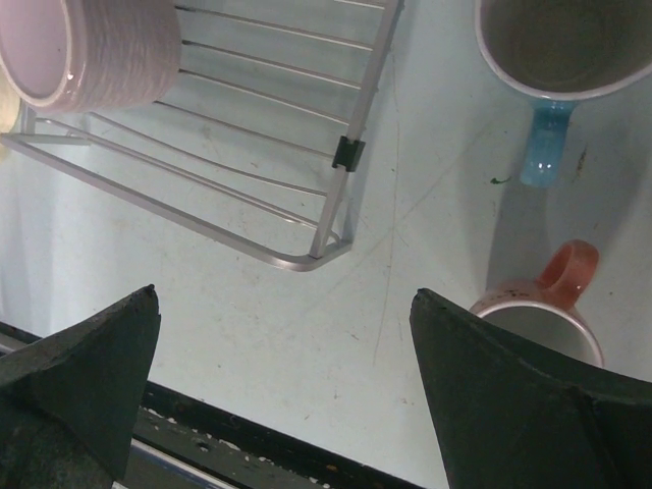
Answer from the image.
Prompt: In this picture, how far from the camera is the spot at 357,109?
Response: 259 mm

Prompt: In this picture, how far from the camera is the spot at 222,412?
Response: 439 mm

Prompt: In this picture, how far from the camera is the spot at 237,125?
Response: 366 mm

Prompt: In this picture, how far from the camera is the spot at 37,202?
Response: 480 mm

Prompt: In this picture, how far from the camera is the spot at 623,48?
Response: 240 mm

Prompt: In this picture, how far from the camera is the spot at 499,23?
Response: 228 mm

